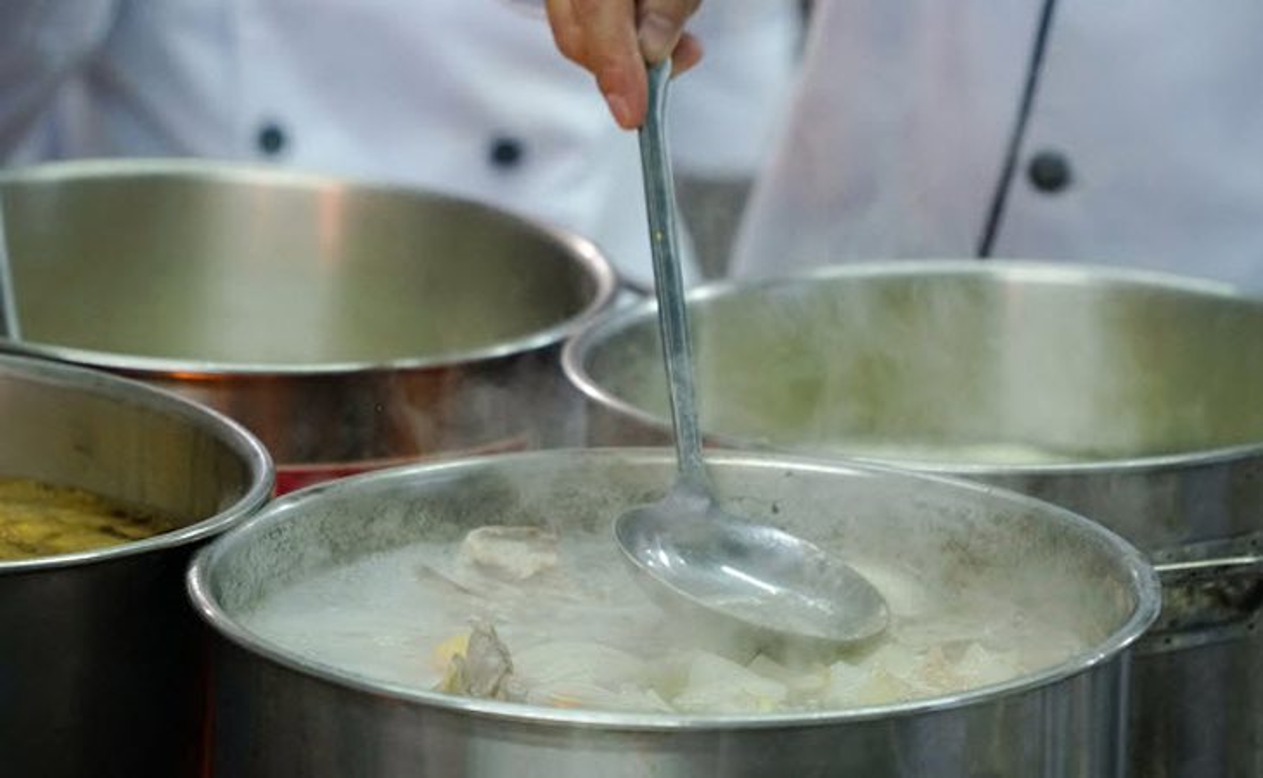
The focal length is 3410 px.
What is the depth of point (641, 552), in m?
1.523
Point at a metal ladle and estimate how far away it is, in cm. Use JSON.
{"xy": [692, 517], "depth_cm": 153.5}
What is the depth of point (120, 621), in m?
1.374
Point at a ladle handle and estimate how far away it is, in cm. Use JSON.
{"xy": [668, 280], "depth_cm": 160.3}
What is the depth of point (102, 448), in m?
1.603
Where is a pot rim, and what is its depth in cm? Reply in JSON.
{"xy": [608, 718], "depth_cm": 123.4}
